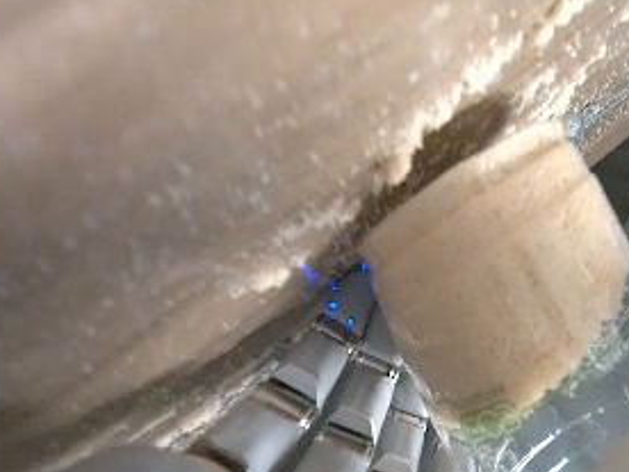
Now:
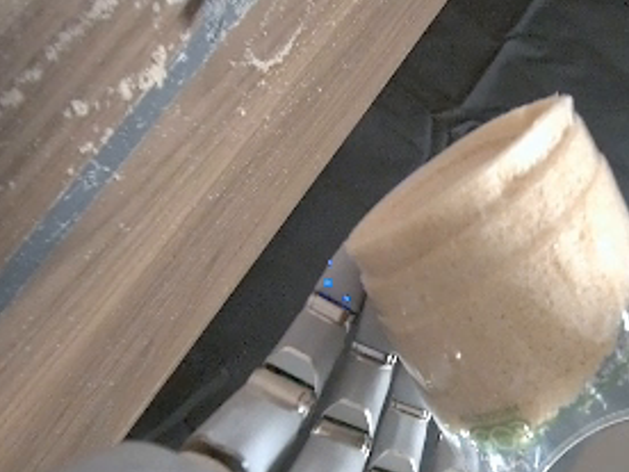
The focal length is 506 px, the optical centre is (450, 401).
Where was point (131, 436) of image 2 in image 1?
out of view
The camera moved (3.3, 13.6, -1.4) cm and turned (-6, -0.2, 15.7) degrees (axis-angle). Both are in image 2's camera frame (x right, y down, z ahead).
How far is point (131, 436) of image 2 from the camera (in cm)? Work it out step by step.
In image 1: out of view, so can't triangulate
Estimated depth: about 45.8 cm
